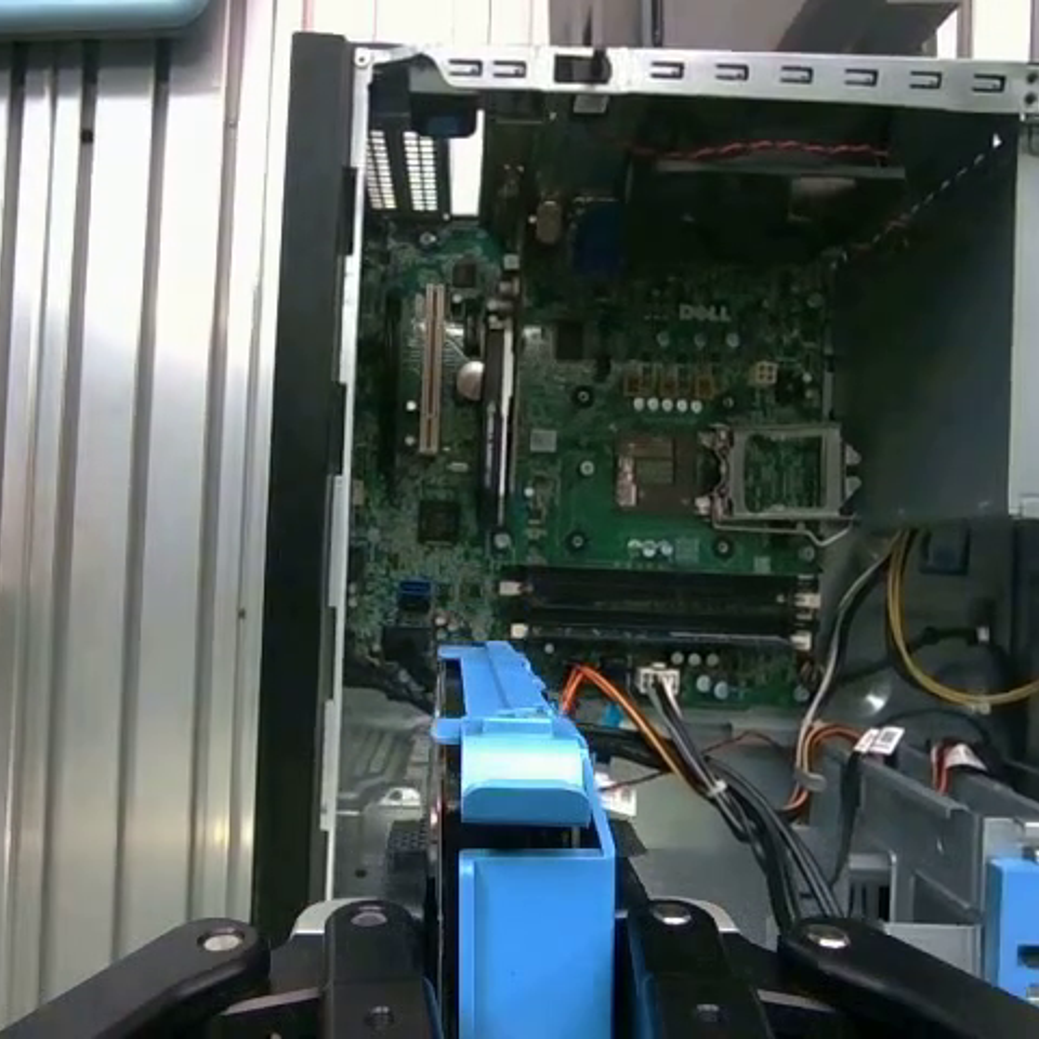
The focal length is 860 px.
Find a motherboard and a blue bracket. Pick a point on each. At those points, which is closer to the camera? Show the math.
Motherboard: pixel (600, 464), depth ≈ 44.1 cm
Blue bracket: pixel (533, 903), depth ≈ 11.7 cm
Depths: 11.7 < 44.1
Closer to the camera: blue bracket
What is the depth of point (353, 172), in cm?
29.3
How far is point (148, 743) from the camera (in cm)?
45.9
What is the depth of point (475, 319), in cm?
43.7
